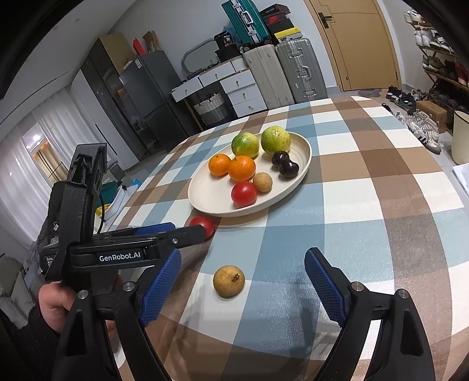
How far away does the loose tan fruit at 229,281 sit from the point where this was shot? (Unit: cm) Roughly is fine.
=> ~15cm
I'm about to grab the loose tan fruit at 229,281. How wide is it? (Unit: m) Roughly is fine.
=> ~0.03m
